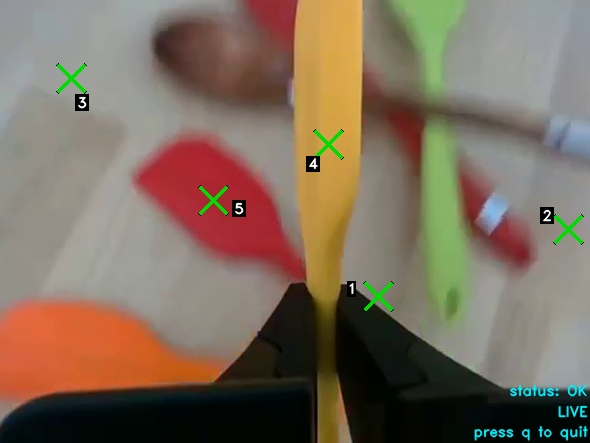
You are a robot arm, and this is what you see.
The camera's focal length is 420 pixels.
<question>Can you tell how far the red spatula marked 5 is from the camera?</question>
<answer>about 17.3 centimeters</answer>
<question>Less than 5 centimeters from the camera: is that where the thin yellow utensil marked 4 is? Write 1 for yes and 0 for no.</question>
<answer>0</answer>
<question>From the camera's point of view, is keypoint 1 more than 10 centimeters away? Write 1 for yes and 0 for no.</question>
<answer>1</answer>
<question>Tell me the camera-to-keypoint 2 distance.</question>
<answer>about 20.6 centimeters</answer>
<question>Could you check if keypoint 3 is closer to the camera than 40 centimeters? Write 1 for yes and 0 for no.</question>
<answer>1</answer>
